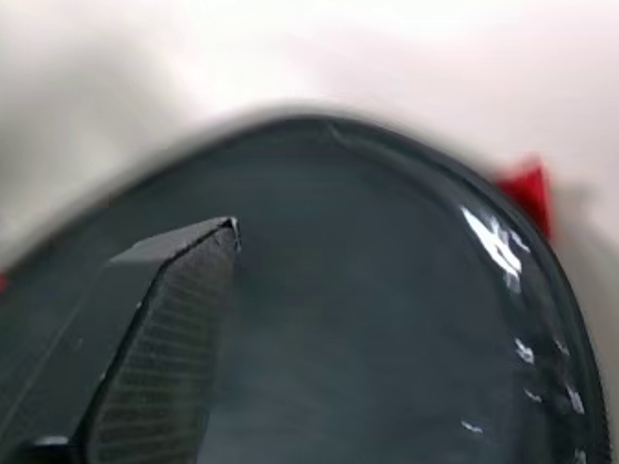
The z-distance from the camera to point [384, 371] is 17 cm.
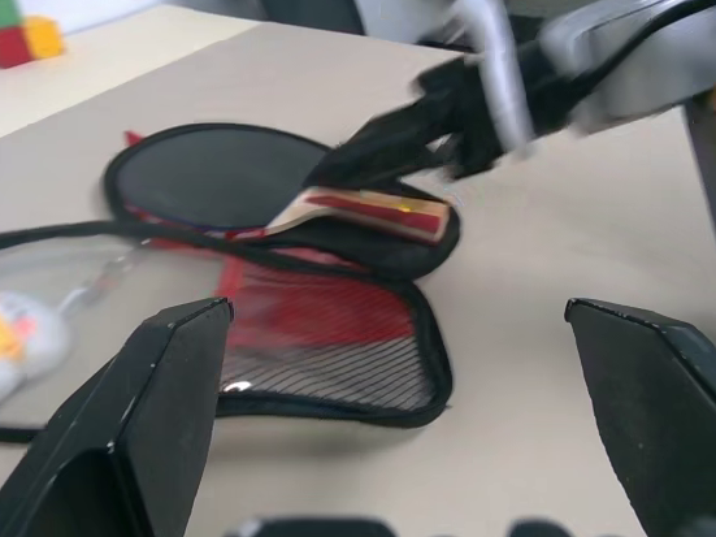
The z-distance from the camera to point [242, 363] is 26 cm.
